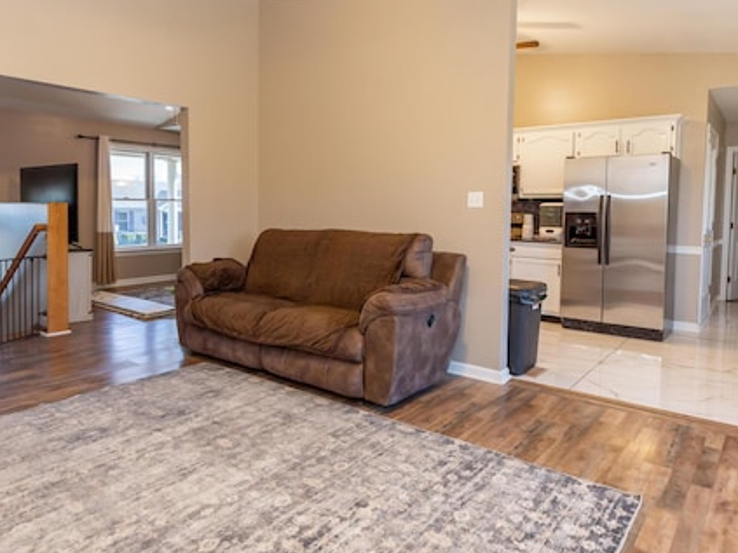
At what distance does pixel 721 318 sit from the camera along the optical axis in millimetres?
6893

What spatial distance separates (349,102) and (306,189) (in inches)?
33.2

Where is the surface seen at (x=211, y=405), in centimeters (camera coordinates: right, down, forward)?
(-97, 78, 333)

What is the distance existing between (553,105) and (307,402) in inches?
185

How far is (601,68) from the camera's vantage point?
617 cm

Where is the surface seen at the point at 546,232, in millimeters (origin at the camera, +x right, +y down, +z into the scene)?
(1927, -500, 6335)

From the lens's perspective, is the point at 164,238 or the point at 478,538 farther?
the point at 164,238

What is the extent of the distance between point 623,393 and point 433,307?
147 centimetres

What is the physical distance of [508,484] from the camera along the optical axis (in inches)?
103

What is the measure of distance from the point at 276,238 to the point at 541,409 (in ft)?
7.80

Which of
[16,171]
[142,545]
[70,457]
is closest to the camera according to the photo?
[142,545]

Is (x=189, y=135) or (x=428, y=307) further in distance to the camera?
(x=189, y=135)

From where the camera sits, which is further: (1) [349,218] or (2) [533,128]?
(2) [533,128]

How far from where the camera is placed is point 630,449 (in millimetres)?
3113

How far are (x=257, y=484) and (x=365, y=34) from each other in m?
3.51

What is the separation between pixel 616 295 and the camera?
5809 millimetres

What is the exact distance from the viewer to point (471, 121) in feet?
13.4

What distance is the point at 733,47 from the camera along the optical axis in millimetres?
5547

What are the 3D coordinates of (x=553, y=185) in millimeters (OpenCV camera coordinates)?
(1981, -1006, 6232)

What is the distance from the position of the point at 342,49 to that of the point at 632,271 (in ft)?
11.6

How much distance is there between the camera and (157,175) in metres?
8.77

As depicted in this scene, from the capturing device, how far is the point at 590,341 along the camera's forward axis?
5.57 metres

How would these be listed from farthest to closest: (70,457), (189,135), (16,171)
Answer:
1. (16,171)
2. (189,135)
3. (70,457)
